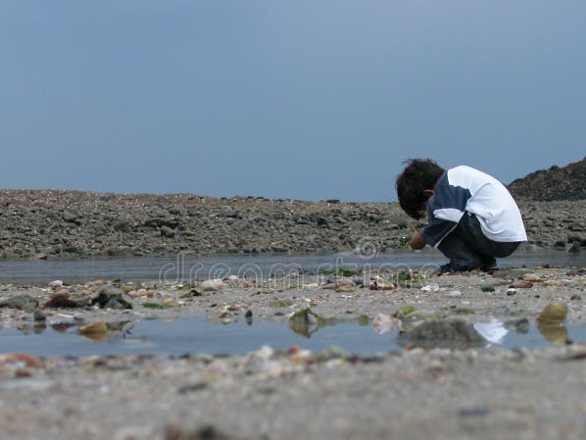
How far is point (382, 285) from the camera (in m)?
8.250
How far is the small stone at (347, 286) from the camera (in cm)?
833.6
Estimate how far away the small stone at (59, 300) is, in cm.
713.7
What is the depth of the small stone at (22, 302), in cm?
716.0
